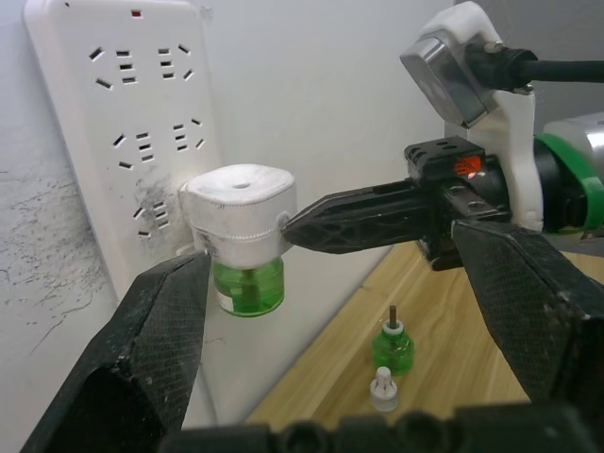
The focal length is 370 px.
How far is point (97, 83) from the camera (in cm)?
17.5
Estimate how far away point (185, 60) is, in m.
0.210
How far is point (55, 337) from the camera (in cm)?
20.5
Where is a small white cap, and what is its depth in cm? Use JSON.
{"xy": [382, 389], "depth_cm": 37.3}
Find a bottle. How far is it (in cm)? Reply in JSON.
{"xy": [250, 293], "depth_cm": 21.9}
